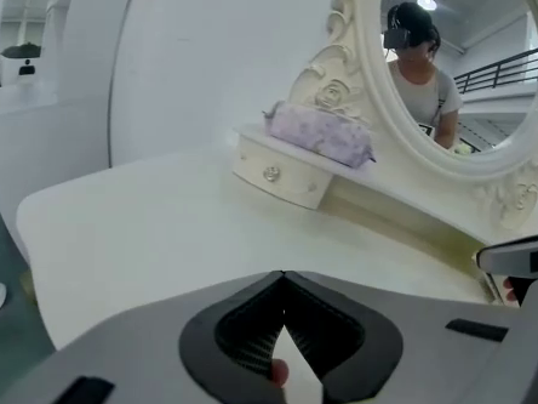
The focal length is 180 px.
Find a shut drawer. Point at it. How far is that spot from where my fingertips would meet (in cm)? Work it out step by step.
Where the fingertips would meet: pixel (294, 267), depth: about 11.0 cm
Shut drawer: pixel (281, 176), depth: about 28.8 cm
Forward = object depth - fingertip depth = 28.8 - 11.0 = 17.8 cm
Right of the fingertips: about -0.8 cm
Down from the fingertips: about -6.4 cm
Straight-line distance = sqrt(forward^2 + right^2 + down^2) = sqrt(17.8^2 + (-0.8)^2 + (-6.4)^2) = 18.9 cm
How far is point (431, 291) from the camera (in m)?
0.196
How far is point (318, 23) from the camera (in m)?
0.290
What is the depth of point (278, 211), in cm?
26.9
